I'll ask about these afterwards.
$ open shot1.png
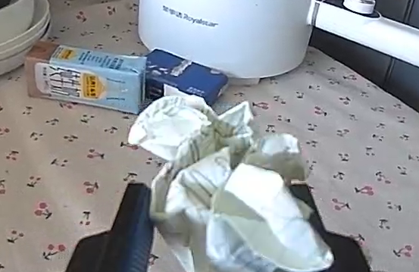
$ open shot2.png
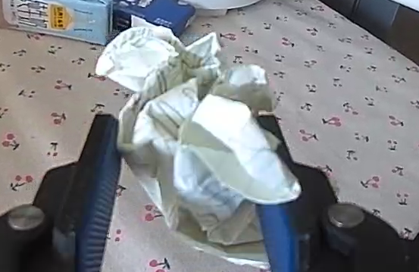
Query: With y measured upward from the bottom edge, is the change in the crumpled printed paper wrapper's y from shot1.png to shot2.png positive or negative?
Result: positive
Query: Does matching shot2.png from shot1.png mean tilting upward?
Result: no
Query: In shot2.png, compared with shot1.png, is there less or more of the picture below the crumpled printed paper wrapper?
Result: more
